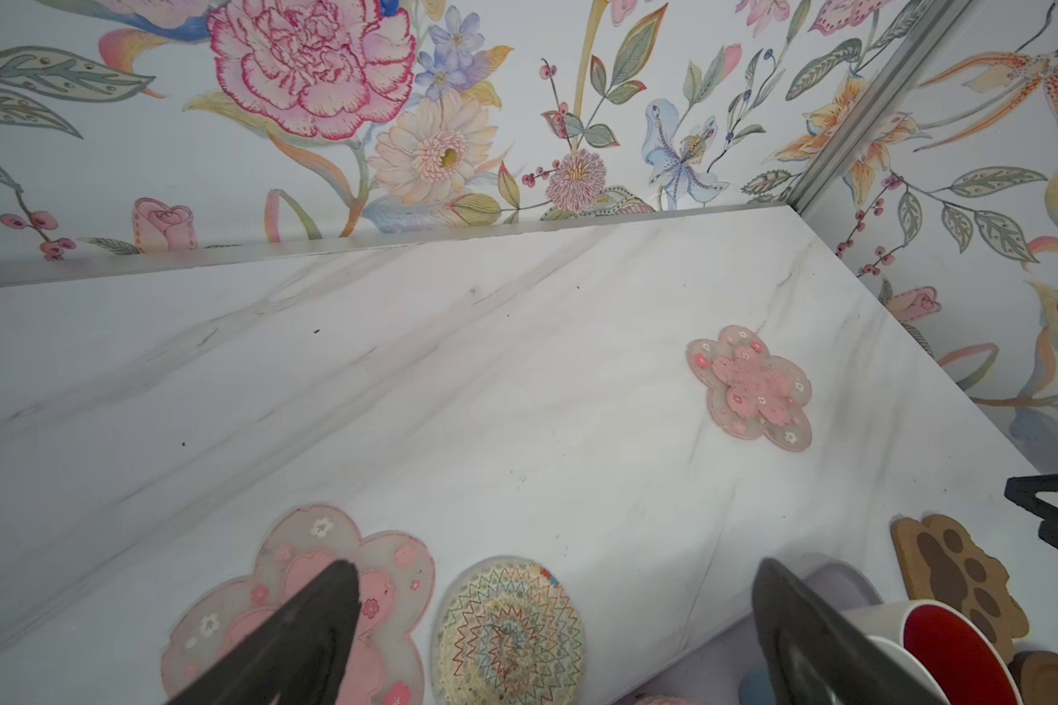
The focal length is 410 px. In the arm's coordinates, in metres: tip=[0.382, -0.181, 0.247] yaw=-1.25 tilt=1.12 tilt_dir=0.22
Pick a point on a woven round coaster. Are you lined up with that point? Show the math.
Woven round coaster: at (509, 642)
Going straight down, the gripper lands at: (479, 651)
Offset right in the image ≈ 0.020 m
Offset up in the image ≈ 0.005 m
Image right, in the arm's axes = (cos(yaw), sin(yaw)) = (cos(-1.25), sin(-1.25)) = (0.315, -0.949)
Image up, in the arm's axes = (-sin(yaw), cos(yaw)) = (0.949, 0.315)
Move = offset right × image right + offset up × image up = 0.020 × (0.315, -0.949) + 0.005 × (0.949, 0.315) = (0.011, -0.017) m
Target = tip + move = (0.382, -0.181) + (0.011, -0.017) = (0.393, -0.198) m
Length of the move = √(0.011² + (-0.017)²) = 0.02025 m
Lined up (within 0.02 m)? 0.02025 ≥ 0.02, so no
